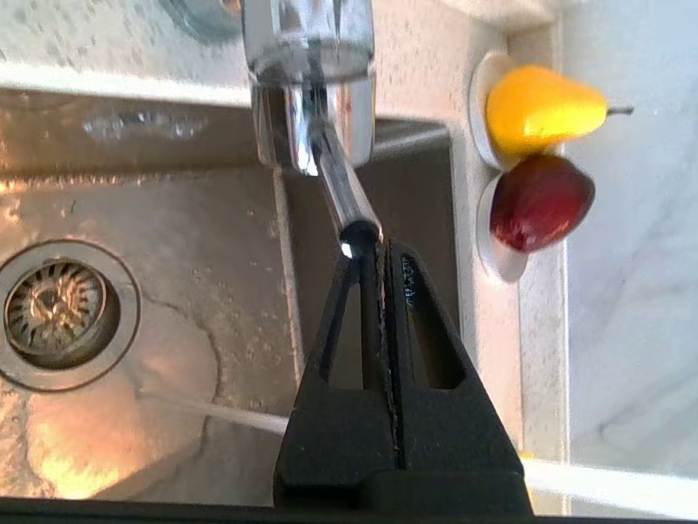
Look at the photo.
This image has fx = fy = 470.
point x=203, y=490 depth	0.453 m.
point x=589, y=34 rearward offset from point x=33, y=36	0.309 m.
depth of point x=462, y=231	0.440 m.
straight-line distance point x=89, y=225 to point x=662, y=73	0.510 m.
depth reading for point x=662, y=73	0.428 m.
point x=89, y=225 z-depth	0.367 m.
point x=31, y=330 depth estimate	0.340 m.
